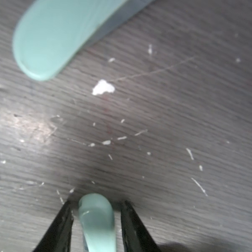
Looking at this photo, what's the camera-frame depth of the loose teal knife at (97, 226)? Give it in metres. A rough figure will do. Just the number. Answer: 0.08
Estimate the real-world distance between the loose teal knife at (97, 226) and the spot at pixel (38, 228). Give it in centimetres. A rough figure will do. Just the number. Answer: 5
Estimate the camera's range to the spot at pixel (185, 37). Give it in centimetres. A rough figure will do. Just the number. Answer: 7
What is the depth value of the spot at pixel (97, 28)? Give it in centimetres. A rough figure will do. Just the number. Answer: 6
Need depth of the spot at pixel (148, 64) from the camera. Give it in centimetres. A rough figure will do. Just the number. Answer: 7
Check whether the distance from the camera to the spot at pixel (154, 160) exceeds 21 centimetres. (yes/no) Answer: no
